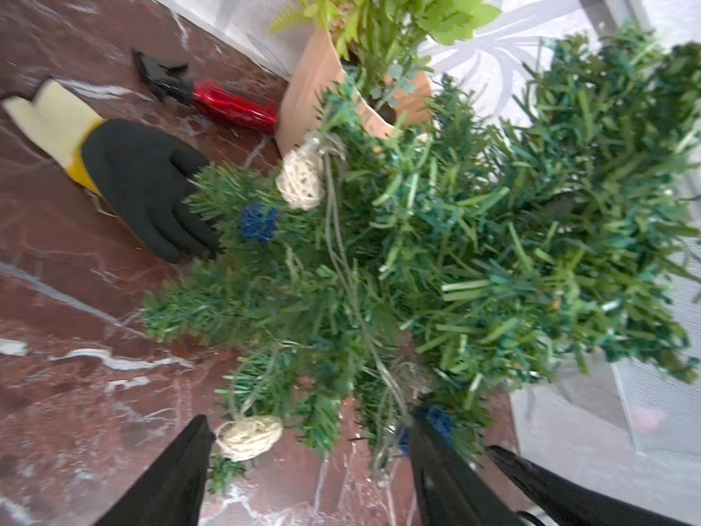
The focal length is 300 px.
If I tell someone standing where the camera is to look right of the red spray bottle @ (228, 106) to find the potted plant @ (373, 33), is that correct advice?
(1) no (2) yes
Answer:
2
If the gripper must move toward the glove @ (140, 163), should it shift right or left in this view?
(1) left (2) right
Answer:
1
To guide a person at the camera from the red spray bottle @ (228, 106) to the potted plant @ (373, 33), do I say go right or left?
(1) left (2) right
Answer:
2
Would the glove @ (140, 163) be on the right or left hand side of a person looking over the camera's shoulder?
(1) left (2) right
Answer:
1
